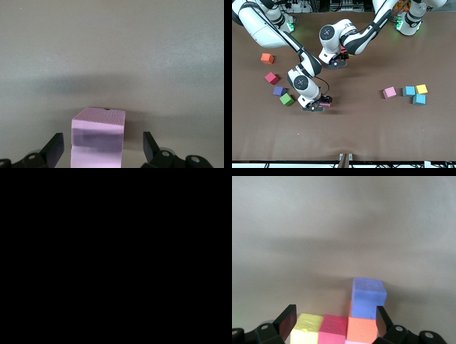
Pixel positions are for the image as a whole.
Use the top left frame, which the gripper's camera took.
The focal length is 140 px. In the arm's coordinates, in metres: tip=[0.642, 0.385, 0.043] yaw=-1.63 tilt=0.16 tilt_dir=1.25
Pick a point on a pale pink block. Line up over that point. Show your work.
Pale pink block: at (99, 138)
Spot straight below the gripper: (103, 133)
Offset right in the image ~ -0.001 m
Offset up in the image ~ 0.003 m
Image right, in the arm's axes = (cos(yaw), sin(yaw)) = (cos(-1.63), sin(-1.63)) = (-0.059, -0.998)
Image up, in the arm's axes = (-sin(yaw), cos(yaw)) = (0.998, -0.059)
Move = offset right * image right + offset up * image up = -0.001 * (-0.059, -0.998) + 0.003 * (0.998, -0.059) = (0.003, 0.001) m
Goal = tip + move = (0.642, 0.385) + (0.003, 0.001) = (0.645, 0.386) m
Length of the move = sqrt(0.003**2 + 0.001**2) = 0.003 m
Already lined up (within 0.02 m)? 0.003 < 0.02, so yes
